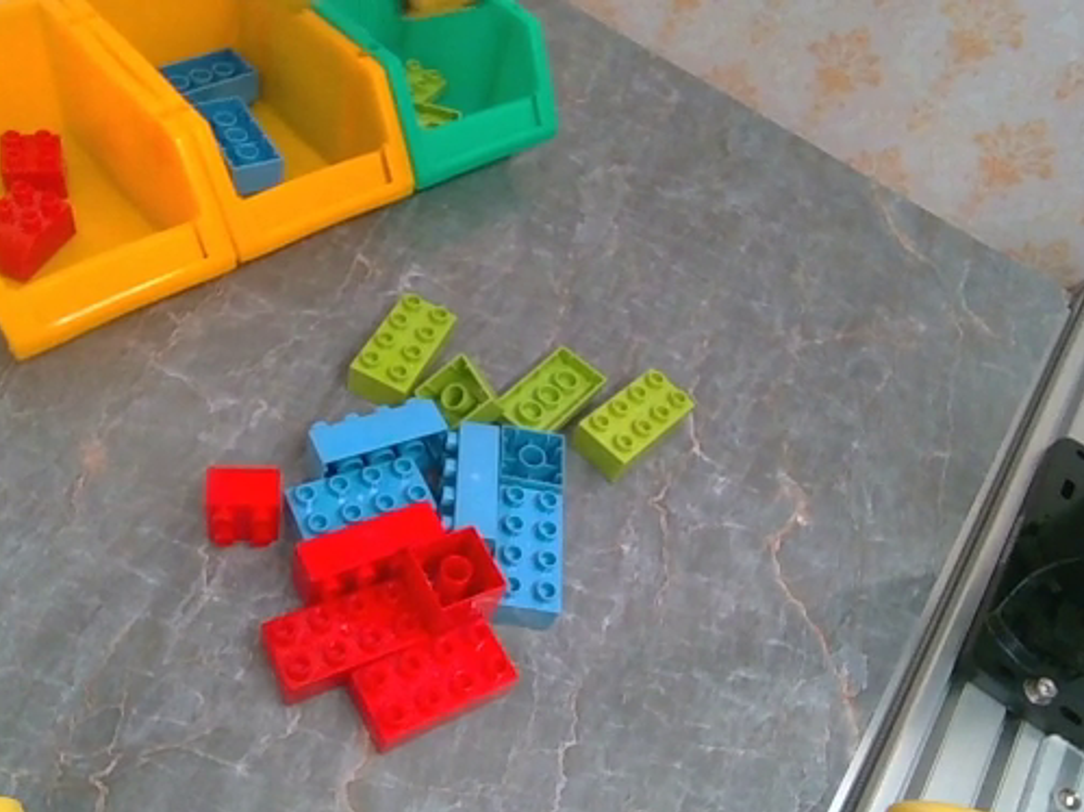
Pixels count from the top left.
If the red lego at (244,493) and the small yellow-green lego at (650,407) traded places in a tray, with the red lego at (244,493) moving to where the small yellow-green lego at (650,407) is, which way in the image would the red lego at (244,493) move, left or right?
right

To push the small yellow-green lego at (650,407) away from the red lego at (244,493), should I put my hand on the left or right side of the small yellow-green lego at (650,407), as seen from the camera?
left

Which way should the gripper drift, right or left, to steer clear of the blue brick at (326,504)?
right

